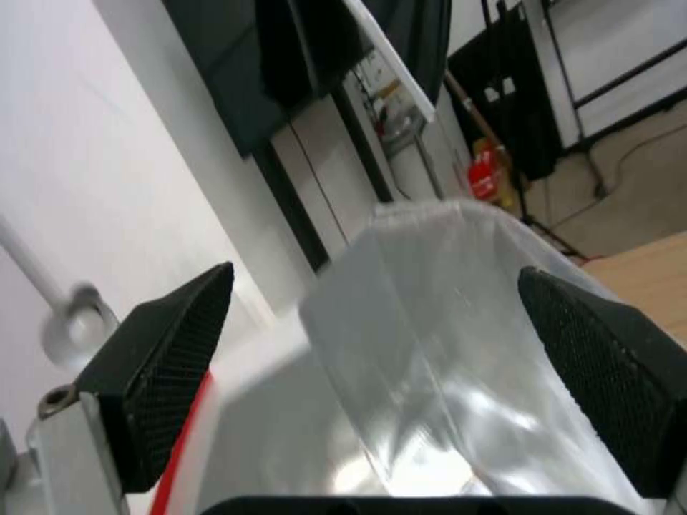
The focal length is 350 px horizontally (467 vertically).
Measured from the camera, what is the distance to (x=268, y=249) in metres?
0.898

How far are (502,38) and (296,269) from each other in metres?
1.920

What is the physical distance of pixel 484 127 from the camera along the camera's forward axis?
7.743 feet

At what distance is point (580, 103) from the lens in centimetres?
205.5

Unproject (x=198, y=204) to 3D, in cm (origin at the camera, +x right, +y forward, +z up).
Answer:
(-33.9, 80.5, 9.7)

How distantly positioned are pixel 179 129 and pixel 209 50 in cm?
16.4

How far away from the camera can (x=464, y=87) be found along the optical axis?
233.1cm

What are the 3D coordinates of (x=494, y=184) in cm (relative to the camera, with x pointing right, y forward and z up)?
(97.1, 223.1, 36.6)

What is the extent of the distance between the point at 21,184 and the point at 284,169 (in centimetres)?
78.6

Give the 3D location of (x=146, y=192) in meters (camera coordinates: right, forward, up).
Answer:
(-0.488, 0.850, 0.124)

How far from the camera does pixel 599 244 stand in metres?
1.664

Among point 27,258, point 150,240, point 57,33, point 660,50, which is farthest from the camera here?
point 660,50

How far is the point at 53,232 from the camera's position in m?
1.049

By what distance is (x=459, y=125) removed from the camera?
241.6 centimetres

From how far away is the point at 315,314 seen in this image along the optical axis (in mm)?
309

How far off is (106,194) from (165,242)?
18.2 centimetres

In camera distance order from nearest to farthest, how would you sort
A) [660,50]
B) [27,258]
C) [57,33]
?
[57,33], [27,258], [660,50]

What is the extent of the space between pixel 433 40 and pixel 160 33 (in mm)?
712

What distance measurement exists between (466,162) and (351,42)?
1507 mm

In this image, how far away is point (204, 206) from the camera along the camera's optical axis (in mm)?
800

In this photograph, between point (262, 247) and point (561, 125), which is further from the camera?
point (561, 125)

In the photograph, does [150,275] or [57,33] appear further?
[150,275]

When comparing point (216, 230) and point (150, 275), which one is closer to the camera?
point (216, 230)
